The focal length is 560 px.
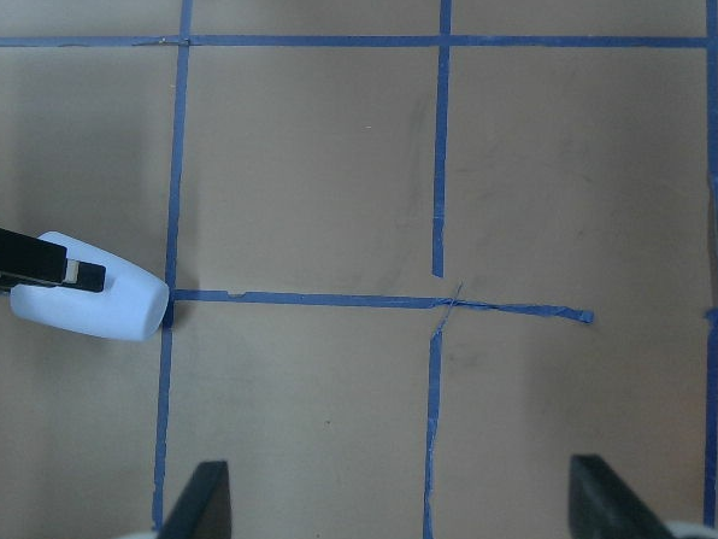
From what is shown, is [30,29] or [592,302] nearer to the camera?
[592,302]

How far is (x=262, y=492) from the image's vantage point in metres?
0.50

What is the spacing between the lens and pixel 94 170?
523mm

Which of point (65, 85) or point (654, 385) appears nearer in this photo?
point (654, 385)

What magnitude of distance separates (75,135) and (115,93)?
5.5cm

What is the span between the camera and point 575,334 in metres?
0.49

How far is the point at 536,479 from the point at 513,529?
0.159 ft

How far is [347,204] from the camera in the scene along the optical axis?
1.665 ft

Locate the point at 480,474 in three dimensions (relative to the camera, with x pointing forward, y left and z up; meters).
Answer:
(0.491, -0.106, -0.180)

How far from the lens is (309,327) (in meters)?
0.51

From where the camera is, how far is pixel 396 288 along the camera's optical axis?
50.2 centimetres

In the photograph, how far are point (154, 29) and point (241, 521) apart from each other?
462 mm

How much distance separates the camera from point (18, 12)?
21.03 inches

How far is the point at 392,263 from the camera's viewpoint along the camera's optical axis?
503 millimetres

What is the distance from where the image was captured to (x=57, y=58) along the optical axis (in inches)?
20.85

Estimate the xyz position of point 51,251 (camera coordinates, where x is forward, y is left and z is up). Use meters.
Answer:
(0.383, 0.212, 0.012)

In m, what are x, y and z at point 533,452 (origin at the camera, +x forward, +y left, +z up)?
(0.489, -0.152, -0.160)

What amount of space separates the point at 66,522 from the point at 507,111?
0.55m

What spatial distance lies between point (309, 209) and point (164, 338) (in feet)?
0.58

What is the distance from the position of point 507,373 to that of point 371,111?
0.866 feet
